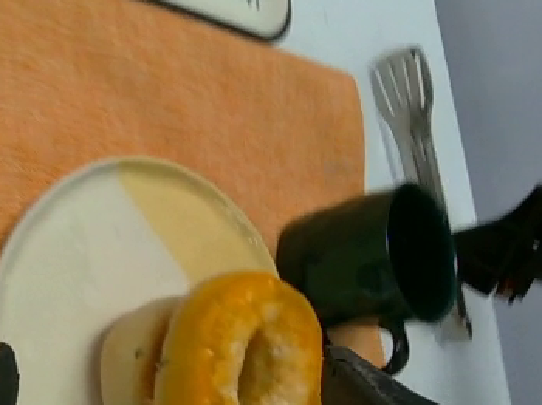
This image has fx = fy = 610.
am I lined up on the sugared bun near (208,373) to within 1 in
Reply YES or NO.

NO

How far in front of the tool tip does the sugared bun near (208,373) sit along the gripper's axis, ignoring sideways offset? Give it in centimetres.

4.1 cm

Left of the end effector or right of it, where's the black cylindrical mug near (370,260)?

right

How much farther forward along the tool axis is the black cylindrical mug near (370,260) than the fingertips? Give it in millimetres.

156 mm

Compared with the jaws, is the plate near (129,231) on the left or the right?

left

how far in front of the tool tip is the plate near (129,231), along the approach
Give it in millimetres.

138 mm

